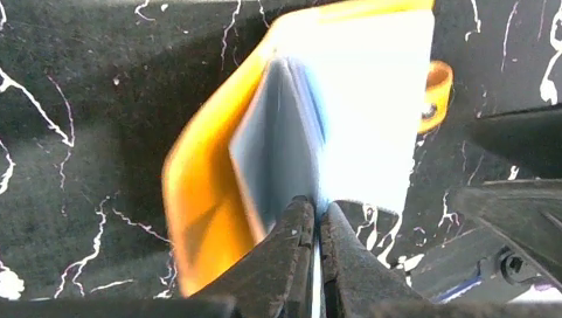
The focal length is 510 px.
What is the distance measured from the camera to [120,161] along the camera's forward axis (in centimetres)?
18.9

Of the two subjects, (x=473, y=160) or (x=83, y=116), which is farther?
(x=473, y=160)

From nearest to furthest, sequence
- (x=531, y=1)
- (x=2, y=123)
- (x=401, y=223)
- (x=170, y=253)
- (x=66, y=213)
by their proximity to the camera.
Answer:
(x=2, y=123), (x=66, y=213), (x=170, y=253), (x=531, y=1), (x=401, y=223)

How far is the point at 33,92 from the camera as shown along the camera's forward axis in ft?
0.529

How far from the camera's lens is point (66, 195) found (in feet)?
0.607

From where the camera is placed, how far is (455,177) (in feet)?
1.011

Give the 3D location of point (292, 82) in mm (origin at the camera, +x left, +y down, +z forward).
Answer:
(-4, -25, 166)

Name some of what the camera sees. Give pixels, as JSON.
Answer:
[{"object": "orange cover", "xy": [206, 177]}]

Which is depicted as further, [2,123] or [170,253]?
[170,253]

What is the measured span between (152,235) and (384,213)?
13.6 cm

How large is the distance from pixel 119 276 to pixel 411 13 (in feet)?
0.530

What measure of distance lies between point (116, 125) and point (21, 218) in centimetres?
4.5

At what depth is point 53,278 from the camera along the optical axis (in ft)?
0.661

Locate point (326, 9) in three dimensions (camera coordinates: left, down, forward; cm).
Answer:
(-1.8, -5.7, 19.2)

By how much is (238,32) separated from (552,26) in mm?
197

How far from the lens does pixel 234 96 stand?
0.174m

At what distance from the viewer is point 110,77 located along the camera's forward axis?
17.0cm

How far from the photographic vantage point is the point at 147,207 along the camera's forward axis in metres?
0.206
